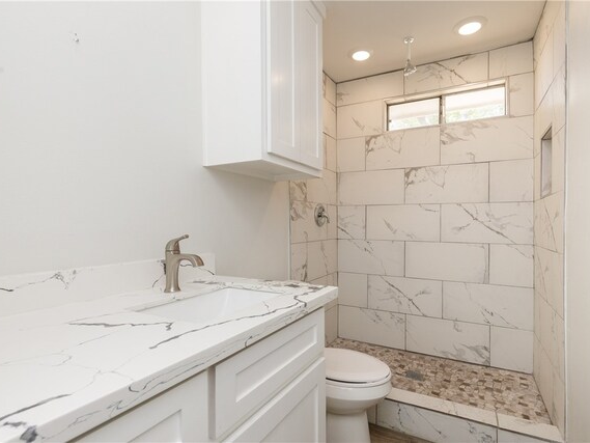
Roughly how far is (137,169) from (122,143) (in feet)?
0.34

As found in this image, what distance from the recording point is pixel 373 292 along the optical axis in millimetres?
2802

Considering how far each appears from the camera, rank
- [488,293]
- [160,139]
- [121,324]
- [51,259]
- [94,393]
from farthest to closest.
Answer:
[488,293] > [160,139] > [51,259] > [121,324] > [94,393]

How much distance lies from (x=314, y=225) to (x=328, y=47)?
131 cm

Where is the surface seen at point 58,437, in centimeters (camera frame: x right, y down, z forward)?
(-30, 28, 41)

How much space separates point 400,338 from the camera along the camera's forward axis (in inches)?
106

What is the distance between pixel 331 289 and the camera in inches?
48.6

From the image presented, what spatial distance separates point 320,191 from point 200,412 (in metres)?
2.16

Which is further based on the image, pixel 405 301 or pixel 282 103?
pixel 405 301

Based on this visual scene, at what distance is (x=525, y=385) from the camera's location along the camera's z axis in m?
2.16

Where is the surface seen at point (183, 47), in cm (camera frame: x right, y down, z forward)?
(-48, -75, 140)

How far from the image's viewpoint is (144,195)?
4.04ft

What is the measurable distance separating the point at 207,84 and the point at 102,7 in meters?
0.48

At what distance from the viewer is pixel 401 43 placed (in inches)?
92.3

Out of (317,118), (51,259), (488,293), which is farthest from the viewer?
(488,293)

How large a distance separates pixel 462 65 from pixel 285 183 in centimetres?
166

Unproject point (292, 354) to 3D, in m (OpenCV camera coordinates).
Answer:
(-0.01, 0.41, 1.01)

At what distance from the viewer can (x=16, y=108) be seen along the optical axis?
34.4 inches

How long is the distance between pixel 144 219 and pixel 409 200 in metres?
2.08

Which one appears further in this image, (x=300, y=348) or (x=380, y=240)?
(x=380, y=240)

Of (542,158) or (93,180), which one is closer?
(93,180)

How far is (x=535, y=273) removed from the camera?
2.25 meters

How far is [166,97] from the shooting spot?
1323 millimetres
